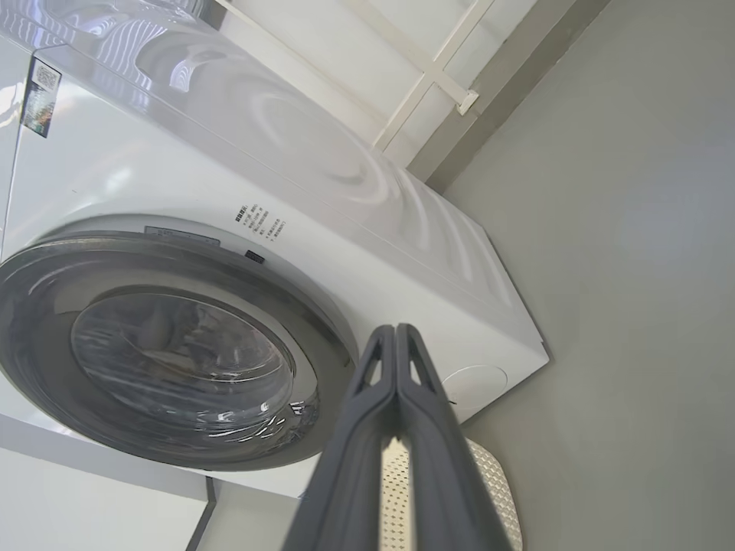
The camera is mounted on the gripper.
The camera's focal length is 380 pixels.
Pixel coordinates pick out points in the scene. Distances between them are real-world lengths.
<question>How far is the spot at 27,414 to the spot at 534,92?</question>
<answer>1.262 meters</answer>
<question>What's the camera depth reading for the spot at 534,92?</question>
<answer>0.985 meters</answer>
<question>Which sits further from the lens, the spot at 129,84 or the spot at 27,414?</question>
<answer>the spot at 27,414</answer>
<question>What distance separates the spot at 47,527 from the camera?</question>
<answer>1.481 meters</answer>
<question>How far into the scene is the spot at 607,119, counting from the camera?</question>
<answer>0.692 meters</answer>
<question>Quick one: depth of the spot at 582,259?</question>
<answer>0.592 meters</answer>
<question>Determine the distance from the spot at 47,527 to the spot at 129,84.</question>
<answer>1.960 meters</answer>
